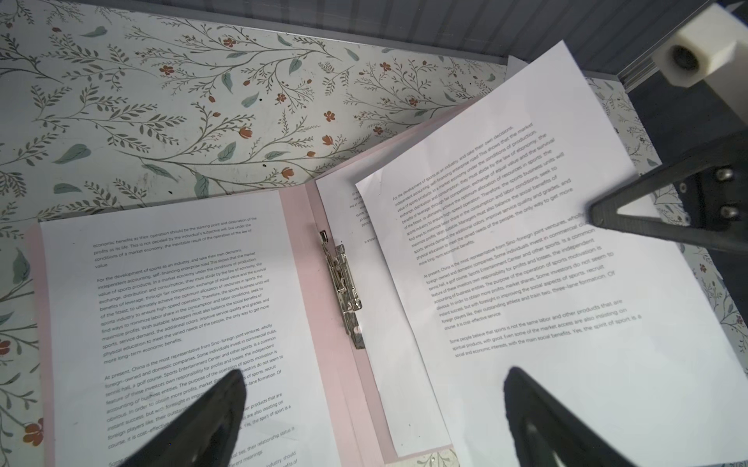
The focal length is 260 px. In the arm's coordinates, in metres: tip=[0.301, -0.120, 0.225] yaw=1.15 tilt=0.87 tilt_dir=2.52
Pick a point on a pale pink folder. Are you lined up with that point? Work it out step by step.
Pale pink folder: at (354, 402)
Spot straight below the gripper: (326, 359)
Offset right in the image ≈ 0.032 m
Offset up in the image ≈ -0.040 m
Image right, in the arm's axes = (cos(yaw), sin(yaw)) = (cos(1.15), sin(1.15)) = (0.408, 0.913)
Image up, in the arm's axes = (-sin(yaw), cos(yaw)) = (-0.913, 0.408)
Move = offset right * image right + offset up * image up = 0.032 * (0.408, 0.913) + (-0.040) * (-0.913, 0.408) = (0.050, 0.013) m
New position = tip + move = (0.301, -0.120) + (0.050, 0.013) = (0.351, -0.107) m
Length of the move = sqrt(0.050^2 + 0.013^2) = 0.052 m
Lined up (within 0.02 m)? 0.052 >= 0.02, so no
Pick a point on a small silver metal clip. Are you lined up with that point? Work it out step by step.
Small silver metal clip: at (349, 302)
Spot straight below the gripper: (326, 359)
Offset right in the image ≈ 0.022 m
Offset up in the image ≈ 0.056 m
Image right, in the arm's axes = (cos(yaw), sin(yaw)) = (cos(1.15), sin(1.15)) = (0.408, 0.913)
Image up, in the arm's axes = (-sin(yaw), cos(yaw)) = (-0.913, 0.408)
Move = offset right * image right + offset up * image up = 0.022 * (0.408, 0.913) + 0.056 * (-0.913, 0.408) = (-0.042, 0.043) m
New position = tip + move = (0.301, -0.120) + (-0.042, 0.043) = (0.259, -0.077) m
Length of the move = sqrt((-0.042)^2 + 0.043^2) = 0.060 m
Lined up (within 0.02 m)? 0.060 >= 0.02, so no
